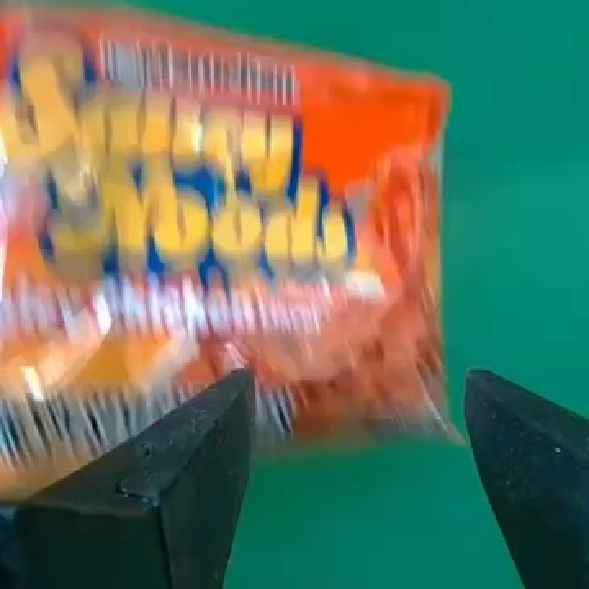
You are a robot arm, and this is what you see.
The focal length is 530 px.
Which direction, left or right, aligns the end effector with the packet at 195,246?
left

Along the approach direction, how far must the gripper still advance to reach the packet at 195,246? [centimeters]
3

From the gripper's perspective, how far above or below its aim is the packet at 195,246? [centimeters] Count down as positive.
-2

